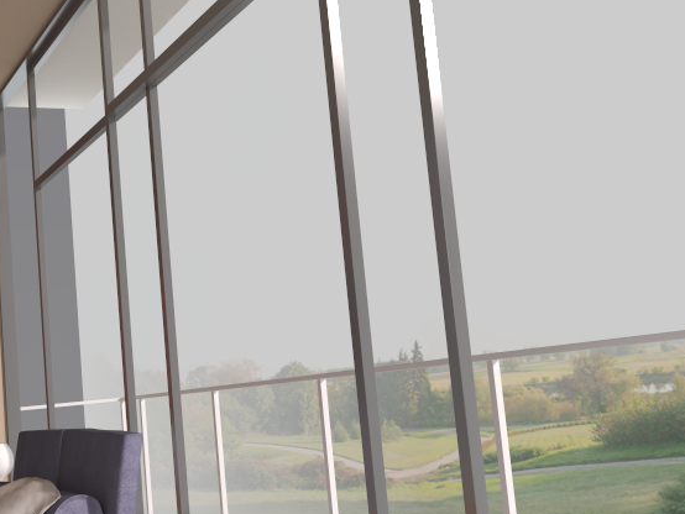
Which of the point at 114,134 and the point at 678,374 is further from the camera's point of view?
the point at 678,374

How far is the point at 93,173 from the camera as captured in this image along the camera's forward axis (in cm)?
2568

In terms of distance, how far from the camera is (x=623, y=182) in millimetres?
23192

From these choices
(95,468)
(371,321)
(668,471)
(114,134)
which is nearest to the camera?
(95,468)

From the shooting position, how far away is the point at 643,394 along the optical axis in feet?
74.5

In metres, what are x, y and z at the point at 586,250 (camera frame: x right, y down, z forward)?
(5.18, -0.15, 23.21)

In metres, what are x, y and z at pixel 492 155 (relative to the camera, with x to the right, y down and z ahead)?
(3.27, -2.22, 23.81)

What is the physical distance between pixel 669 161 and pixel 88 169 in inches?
517

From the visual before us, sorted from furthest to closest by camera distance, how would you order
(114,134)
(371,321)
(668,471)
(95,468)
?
1. (371,321)
2. (668,471)
3. (114,134)
4. (95,468)

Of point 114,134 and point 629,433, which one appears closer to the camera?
point 114,134

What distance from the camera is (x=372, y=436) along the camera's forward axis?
3.02 meters

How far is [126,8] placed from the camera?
5.94 m

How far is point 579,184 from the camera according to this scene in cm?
2338

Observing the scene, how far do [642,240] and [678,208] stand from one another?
997mm

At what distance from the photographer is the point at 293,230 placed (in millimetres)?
24562

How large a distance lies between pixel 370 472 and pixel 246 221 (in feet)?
72.0

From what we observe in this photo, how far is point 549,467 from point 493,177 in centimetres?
627

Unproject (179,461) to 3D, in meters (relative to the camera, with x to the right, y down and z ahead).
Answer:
(-0.67, 0.84, 4.52)

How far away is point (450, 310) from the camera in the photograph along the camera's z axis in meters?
2.71

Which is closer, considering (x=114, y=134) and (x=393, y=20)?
(x=114, y=134)

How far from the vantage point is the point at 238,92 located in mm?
25133

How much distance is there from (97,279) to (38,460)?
21231 mm

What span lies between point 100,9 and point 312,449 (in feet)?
64.3
